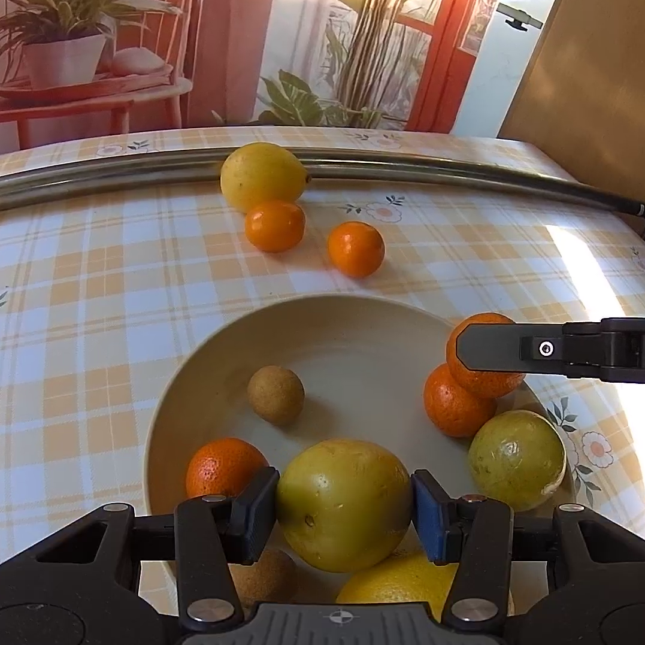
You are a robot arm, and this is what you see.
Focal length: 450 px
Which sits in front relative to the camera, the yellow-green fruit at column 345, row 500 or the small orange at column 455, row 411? Going with the yellow-green fruit.
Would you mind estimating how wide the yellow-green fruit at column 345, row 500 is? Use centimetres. It's about 4.0 cm across.
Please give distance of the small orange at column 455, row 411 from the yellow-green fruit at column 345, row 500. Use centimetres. That's roughly 10.4 cm.
